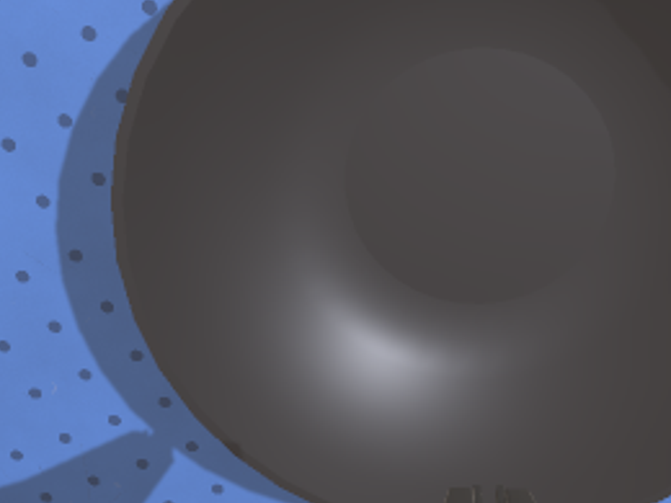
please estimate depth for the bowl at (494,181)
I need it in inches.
10.6 inches.
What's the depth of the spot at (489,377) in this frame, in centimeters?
28.8 centimeters.
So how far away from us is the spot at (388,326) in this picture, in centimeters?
29.0 centimeters.
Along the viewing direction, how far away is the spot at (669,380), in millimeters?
266 millimeters.
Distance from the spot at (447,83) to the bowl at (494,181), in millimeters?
33 millimeters.
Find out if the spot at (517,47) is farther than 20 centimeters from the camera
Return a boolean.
True
